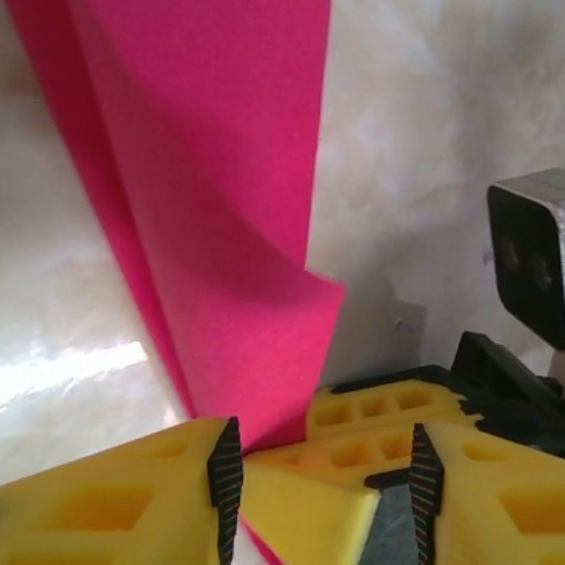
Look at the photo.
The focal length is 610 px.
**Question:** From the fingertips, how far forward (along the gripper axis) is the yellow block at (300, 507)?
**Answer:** Ignoring sideways offset, the yellow block at (300, 507) is ahead of the fingertips along the tool axis by 1.3 in.

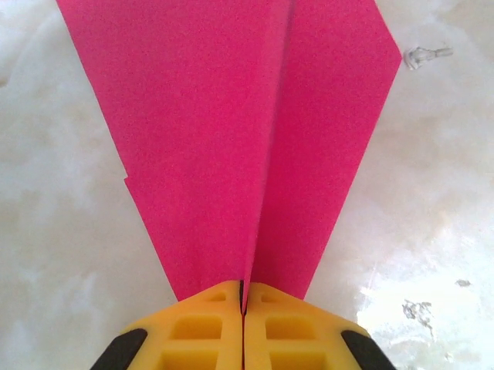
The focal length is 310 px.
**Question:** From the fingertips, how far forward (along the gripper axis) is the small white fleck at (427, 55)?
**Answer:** Ignoring sideways offset, the small white fleck at (427, 55) is ahead of the fingertips along the tool axis by 1.3 in.

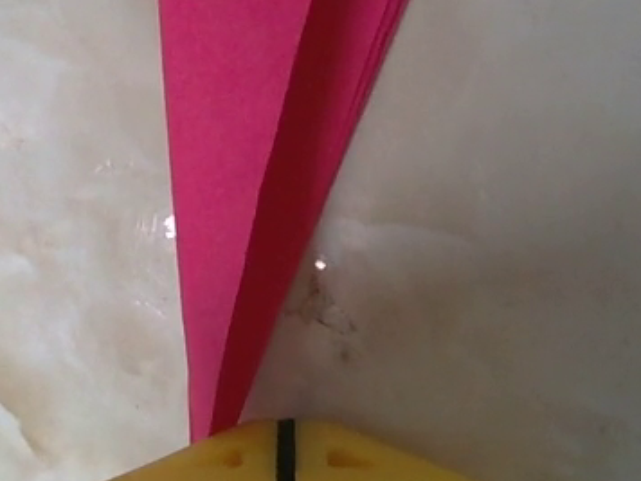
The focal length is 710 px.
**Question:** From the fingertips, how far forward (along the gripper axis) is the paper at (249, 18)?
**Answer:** Ignoring sideways offset, the paper at (249, 18) is ahead of the fingertips along the tool axis by 0.6 in.

